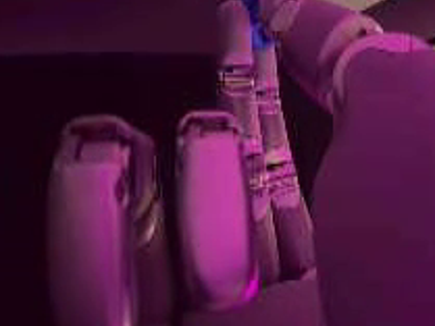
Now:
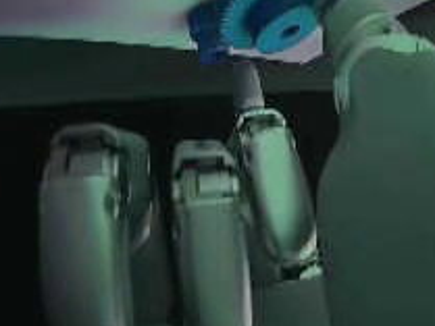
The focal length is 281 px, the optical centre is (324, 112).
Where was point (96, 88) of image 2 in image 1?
[145, 39]
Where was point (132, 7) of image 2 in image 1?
out of view
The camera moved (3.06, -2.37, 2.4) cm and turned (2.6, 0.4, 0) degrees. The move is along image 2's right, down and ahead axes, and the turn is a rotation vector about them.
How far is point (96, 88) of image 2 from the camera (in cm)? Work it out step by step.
Match in image 1: (145, 39)
Lens distortion: too large to triangulate
Estimated depth ≈ 17.8 cm
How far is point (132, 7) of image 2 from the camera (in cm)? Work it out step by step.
Match in image 1: out of view, so can't triangulate
Estimated depth ≈ 10.7 cm
